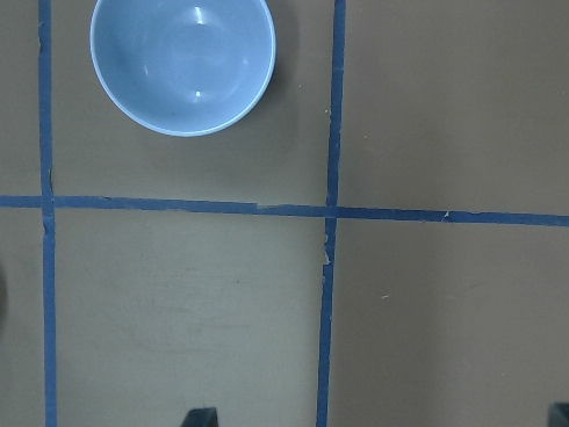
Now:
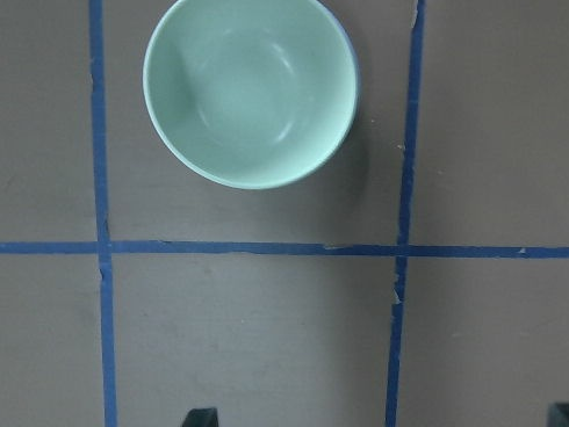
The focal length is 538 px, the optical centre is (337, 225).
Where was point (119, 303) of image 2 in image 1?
[60, 257]
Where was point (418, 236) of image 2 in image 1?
[346, 197]
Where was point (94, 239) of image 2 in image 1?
[39, 194]
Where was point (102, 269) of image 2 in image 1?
[45, 223]
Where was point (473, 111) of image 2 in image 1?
[397, 79]
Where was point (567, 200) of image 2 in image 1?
[489, 165]
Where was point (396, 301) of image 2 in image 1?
[326, 261]
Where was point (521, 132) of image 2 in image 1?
[444, 99]
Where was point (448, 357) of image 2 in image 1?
[378, 319]
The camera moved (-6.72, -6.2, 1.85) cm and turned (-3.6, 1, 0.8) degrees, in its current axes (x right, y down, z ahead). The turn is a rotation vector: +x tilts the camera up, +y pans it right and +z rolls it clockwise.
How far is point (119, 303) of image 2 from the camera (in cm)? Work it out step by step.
In image 1: (60, 257)
Lens distortion: small
With the camera's turn undone = (60, 257) rotated by (3.6, -1, -0.8) degrees = (49, 227)
Shift in y = 227 − 303 = -76 px
Pixels from centre = 227 − 225 = 2 px
Depth = (focal length × move down − pixels from centre × move ahead) ÷ shift = (538 × (-6.2) − 2 × 1.85) ÷ (-76) = (-3335.6 − 3.7) ÷ (-76) = -3339.3 ÷ (-76) = 43.9 cm
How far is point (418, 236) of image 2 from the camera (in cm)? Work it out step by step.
In image 1: (346, 197)
Lens distortion: small
With the camera's turn undone = (346, 197) rotated by (3.6, -1, -0.8) degrees = (336, 163)
Shift in x = 336 − 418 = -82 px
Pixels from centre = 336 − 337 = -1 px
Depth = (focal length × move right − pixels from centre × move ahead) ÷ shift = (538 × (-6.72) − (-1) × 1.85) ÷ (-82) = (-3615.36 − (-1.85)) ÷ (-82) = -3613.51 ÷ (-82) = 44.1 cm
